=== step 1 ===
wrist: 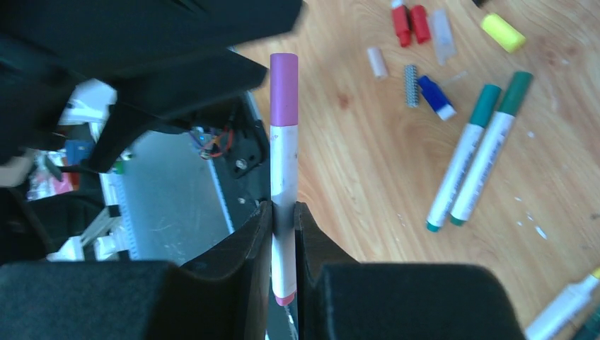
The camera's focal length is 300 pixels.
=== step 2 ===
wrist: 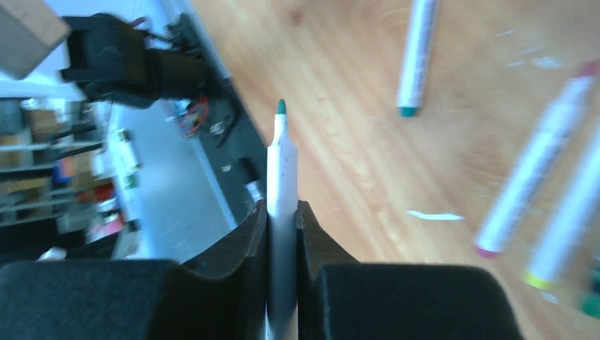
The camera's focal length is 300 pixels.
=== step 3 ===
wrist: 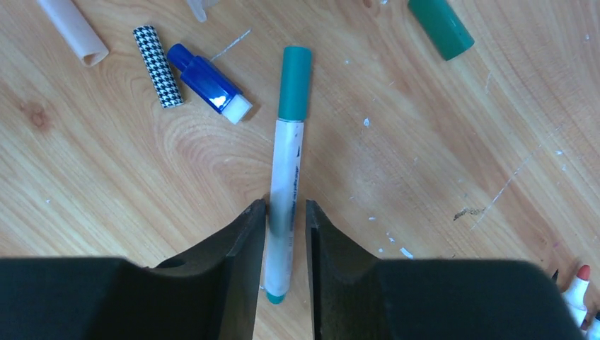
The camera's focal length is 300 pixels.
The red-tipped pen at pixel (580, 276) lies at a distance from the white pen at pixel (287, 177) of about 14.9cm.
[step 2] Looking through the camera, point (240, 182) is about 37.1cm away.
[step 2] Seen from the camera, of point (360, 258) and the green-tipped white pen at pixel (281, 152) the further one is point (360, 258).
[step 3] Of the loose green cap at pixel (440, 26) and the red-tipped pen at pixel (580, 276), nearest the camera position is the loose green cap.
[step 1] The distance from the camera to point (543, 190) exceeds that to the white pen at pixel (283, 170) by 7.7cm.
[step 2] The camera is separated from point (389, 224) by 23.3cm.
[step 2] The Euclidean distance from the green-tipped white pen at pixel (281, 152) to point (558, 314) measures 17.2cm.
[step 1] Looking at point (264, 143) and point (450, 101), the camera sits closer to point (450, 101).
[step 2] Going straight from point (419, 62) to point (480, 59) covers 3.4cm.
